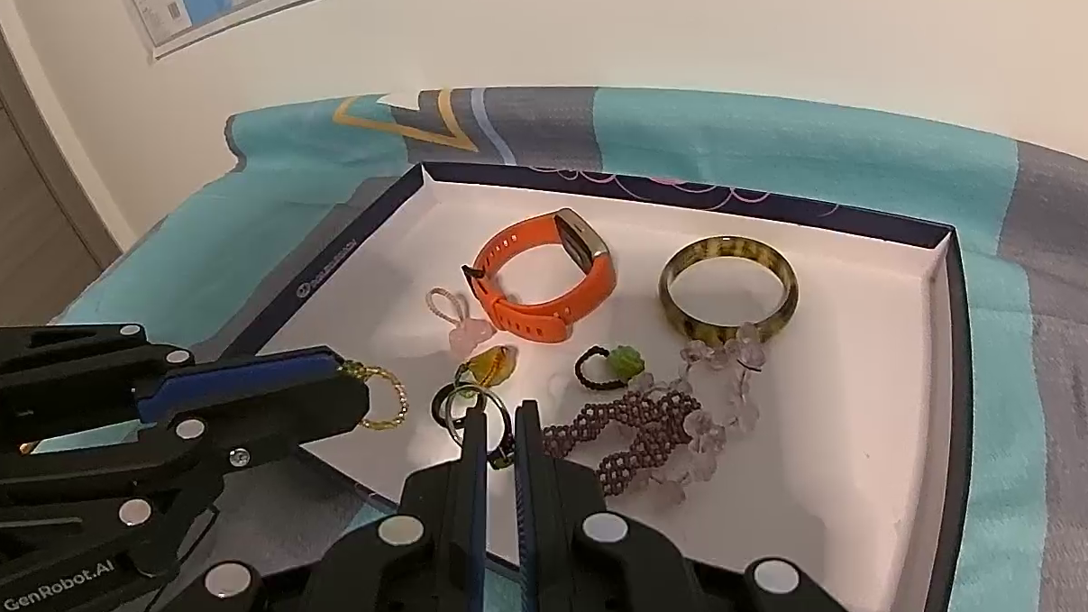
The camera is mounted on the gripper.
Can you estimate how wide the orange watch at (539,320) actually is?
6.2cm
